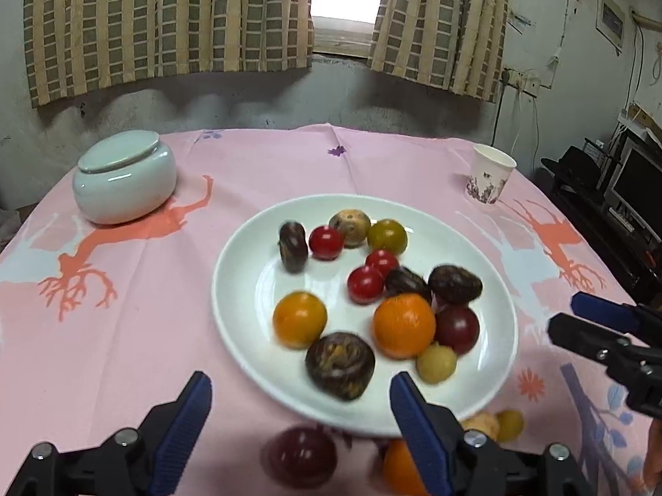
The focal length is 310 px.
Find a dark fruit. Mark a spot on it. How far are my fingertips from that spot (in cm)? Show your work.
Where the fingertips would meet: at (298, 375), depth ≈ 13.1 cm
Dark fruit: at (340, 361), depth ≈ 18.9 cm
Forward = object depth − fingertip depth = 18.9 − 13.1 = 5.8 cm
Right of the fingertips ≈ 2.6 cm
Down from the fingertips ≈ 0.7 cm
Total distance = √(forward² + right² + down²) = √(5.8² + 2.6² + 0.7²) = 6.4 cm
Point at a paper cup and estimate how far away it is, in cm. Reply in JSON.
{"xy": [491, 170], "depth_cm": 35.8}
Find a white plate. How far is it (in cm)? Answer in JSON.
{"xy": [249, 283], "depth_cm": 26.1}
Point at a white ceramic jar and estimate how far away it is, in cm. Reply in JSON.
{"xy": [124, 177], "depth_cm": 29.0}
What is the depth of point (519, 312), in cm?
27.1
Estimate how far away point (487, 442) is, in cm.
6.8
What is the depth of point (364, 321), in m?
0.248
